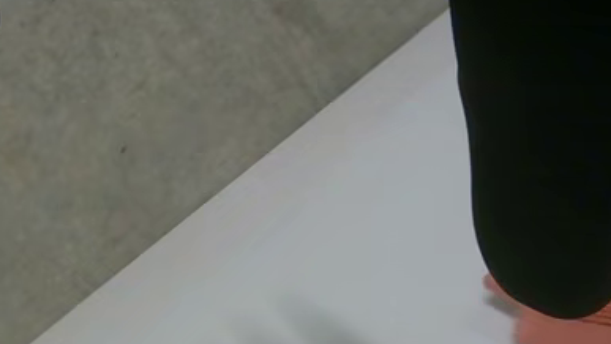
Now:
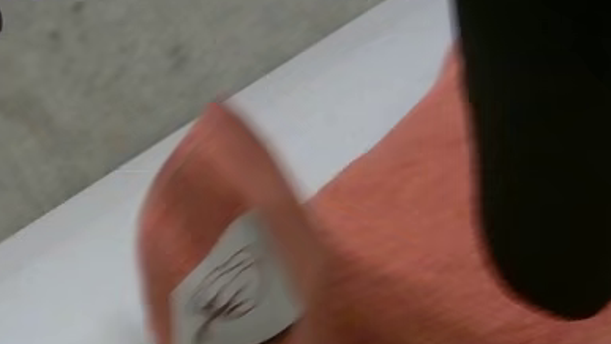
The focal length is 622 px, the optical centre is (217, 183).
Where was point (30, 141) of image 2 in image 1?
[306, 41]
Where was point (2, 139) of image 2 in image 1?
[282, 42]
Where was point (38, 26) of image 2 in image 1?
out of view
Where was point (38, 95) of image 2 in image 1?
out of view
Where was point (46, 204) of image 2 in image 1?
[323, 99]
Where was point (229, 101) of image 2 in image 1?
out of view
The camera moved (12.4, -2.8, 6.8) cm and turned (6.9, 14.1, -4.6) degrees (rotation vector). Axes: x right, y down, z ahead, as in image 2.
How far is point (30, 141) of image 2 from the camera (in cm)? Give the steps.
Match in image 1: (306, 41)
Lens distortion: small
Without the rotation = (306, 41) rotated by (-6.9, -14.1, 4.6) degrees = (160, 120)
Shift in x = 160 - 30 = 130 px
Pixels from centre = 160 - 217 = -57 px
Depth = (focal length * move right - pixels from centre * move ahead) / shift = (622 * 12.4 - (-57) * 6.8) / 130 = (7712.8 - (-387.6)) / 130 = 8100.4 / 130 = 62.3 cm
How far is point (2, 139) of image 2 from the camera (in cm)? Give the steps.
Match in image 1: (282, 42)
Lens distortion: small
Without the rotation = (282, 42) rotated by (-6.9, -14.1, 4.6) degrees = (136, 118)
Shift in x = 136 - 2 = 134 px
Pixels from centre = 136 - 217 = -81 px
Depth = (focal length * move right - pixels from centre * move ahead) / shift = (622 * 12.4 - (-81) * 6.8) / 134 = (7712.8 - (-550.8)) / 134 = 8263.6 / 134 = 61.7 cm
